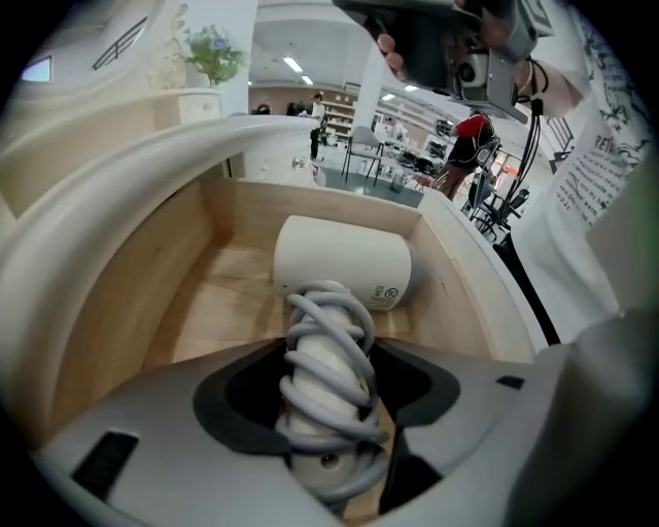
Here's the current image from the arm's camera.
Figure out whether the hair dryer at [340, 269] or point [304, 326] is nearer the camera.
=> point [304, 326]
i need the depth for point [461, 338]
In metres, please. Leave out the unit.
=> 0.09
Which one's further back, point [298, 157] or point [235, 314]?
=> point [298, 157]
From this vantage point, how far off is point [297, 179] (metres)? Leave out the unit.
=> 0.33
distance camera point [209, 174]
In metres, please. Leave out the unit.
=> 0.14
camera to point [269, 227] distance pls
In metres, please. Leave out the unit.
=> 0.18
